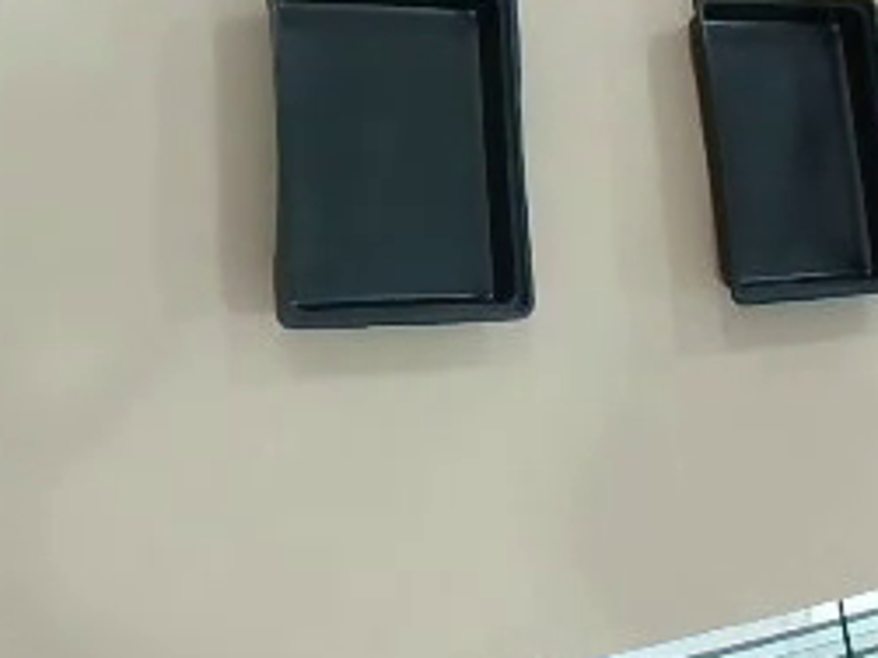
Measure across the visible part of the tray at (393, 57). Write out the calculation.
Actual size ≈ 12.7 cm
Opposite edges: (281, 147), (519, 141)
Size in the image = sqrt((519 - 281)^2 + (147 - 141)^2) = 238 px
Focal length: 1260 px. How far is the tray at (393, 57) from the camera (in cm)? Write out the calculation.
Depth = focal length * actual size / size in the image = 1260 * 12.7 / 238 = 67.2 cm
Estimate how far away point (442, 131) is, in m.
0.680
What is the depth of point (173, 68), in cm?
63.4
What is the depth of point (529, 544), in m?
0.694
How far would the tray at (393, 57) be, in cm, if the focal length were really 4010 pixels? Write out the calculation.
Depth = focal length * actual size / size in the image = 4010 * 12.7 / 238 = 214.0 cm
